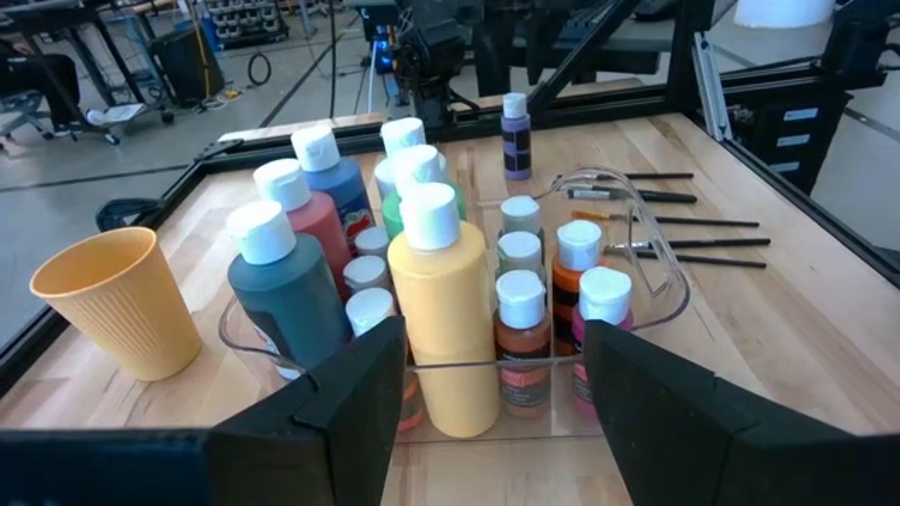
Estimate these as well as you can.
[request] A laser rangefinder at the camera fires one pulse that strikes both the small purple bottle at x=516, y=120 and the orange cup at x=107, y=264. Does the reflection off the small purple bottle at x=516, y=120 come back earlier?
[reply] no
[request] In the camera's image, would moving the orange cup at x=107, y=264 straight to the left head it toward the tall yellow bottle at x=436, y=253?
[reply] no
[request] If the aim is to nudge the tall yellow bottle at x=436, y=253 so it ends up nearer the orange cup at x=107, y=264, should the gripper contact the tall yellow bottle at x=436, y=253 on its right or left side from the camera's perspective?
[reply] right
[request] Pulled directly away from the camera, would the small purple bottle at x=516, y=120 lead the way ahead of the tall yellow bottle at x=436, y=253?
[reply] yes
